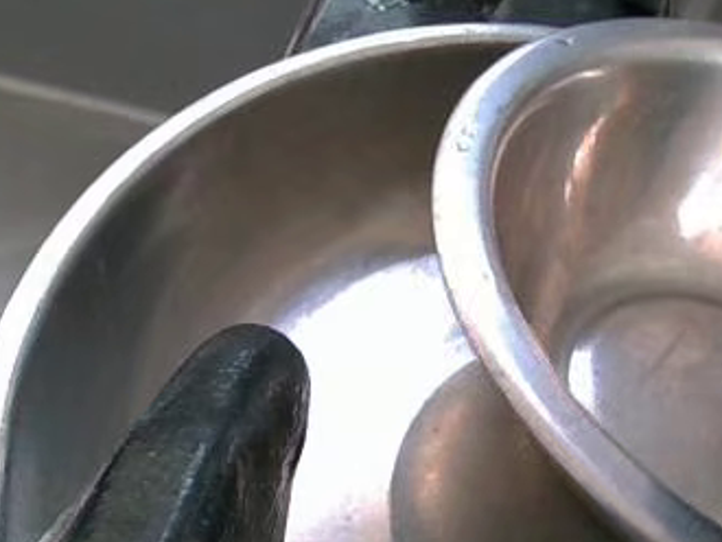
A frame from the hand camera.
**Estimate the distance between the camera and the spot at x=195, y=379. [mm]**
83mm.

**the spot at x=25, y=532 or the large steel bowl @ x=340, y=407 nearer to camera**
The spot at x=25, y=532.

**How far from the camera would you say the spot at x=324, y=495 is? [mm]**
138mm.

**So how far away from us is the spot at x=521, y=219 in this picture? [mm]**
142mm.

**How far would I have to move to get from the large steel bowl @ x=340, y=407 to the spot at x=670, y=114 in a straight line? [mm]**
78mm.

